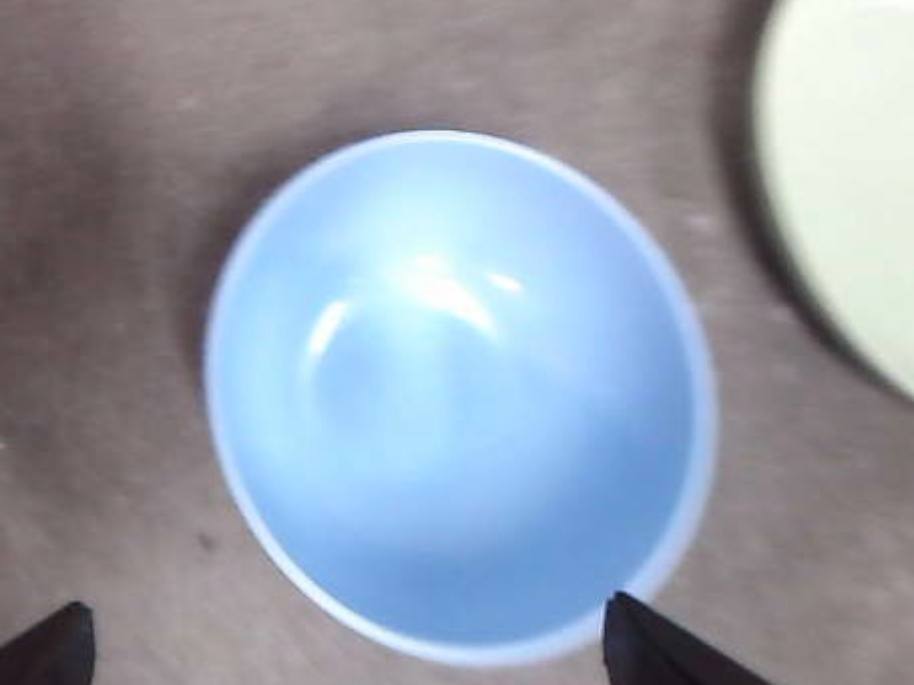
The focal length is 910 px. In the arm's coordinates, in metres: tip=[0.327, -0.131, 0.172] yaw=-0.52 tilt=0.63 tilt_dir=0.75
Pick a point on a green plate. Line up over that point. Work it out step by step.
Green plate: pixel (866, 83)
Going straight down, the gripper lands at: (250, 628)
Offset right in the picture ≈ 0.228 m
Offset up in the picture ≈ 0.198 m
Picture right, in the arm's axes = (cos(yaw), sin(yaw)) = (cos(-0.52), sin(-0.52)) = (0.868, -0.497)
Picture up, in the arm's axes = (-sin(yaw), cos(yaw)) = (0.497, 0.868)
Move = offset right × picture right + offset up × picture up = 0.228 × (0.868, -0.497) + 0.198 × (0.497, 0.868) = (0.296, 0.059) m
New position = tip + move = (0.327, -0.131) + (0.296, 0.059) = (0.623, -0.072) m
Distance to move = √(0.296² + 0.059²) = 0.302 m
Lined up to begin with (within 0.02 m)? 0.302 ≥ 0.02, so no
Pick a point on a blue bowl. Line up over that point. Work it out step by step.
Blue bowl: pixel (461, 374)
Going straight down, the gripper lands at: (250, 628)
Offset right in the picture ≈ 0.062 m
Offset up in the picture ≈ 0.076 m
Picture right, in the arm's axes = (cos(yaw), sin(yaw)) = (cos(-0.52), sin(-0.52)) = (0.868, -0.497)
Picture up, in the arm's axes = (-sin(yaw), cos(yaw)) = (0.497, 0.868)
Move = offset right × picture right + offset up × picture up = 0.062 × (0.868, -0.497) + 0.076 × (0.497, 0.868) = (0.092, 0.035) m
New position = tip + move = (0.327, -0.131) + (0.092, 0.035) = (0.419, -0.096) m
Distance to move = √(0.092² + 0.035²) = 0.098 m
Lined up to begin with (within 0.02 m)? 0.098 ≥ 0.02, so no
